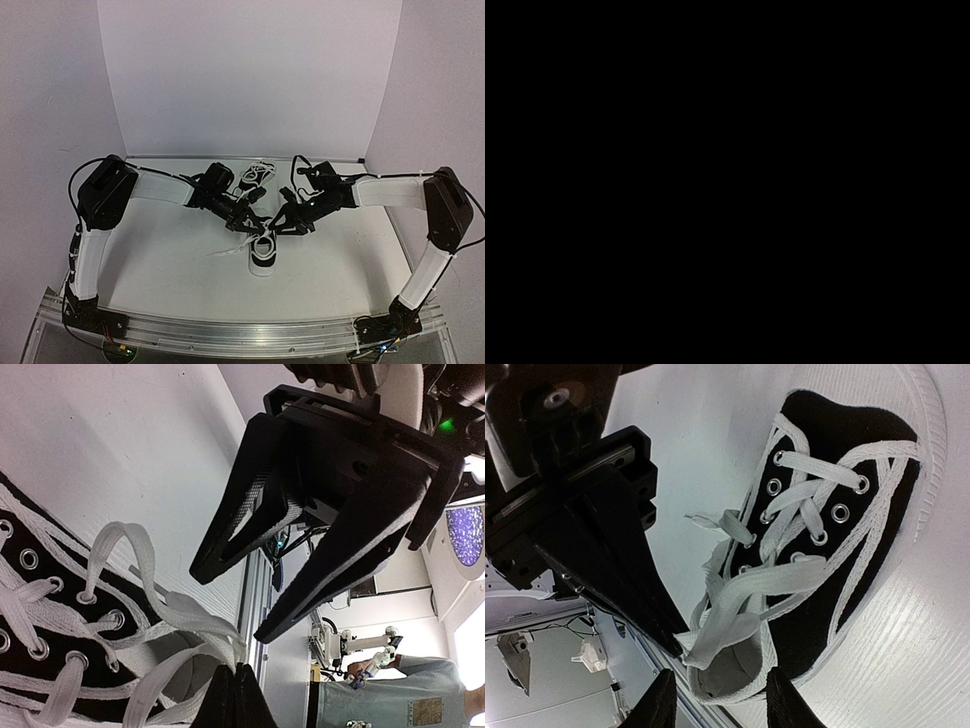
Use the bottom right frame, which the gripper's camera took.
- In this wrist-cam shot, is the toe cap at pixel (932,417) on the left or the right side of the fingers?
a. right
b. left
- a
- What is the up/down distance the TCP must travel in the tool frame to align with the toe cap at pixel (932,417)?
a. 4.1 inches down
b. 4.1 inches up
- b
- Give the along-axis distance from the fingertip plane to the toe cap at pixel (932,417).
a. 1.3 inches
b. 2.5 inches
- a
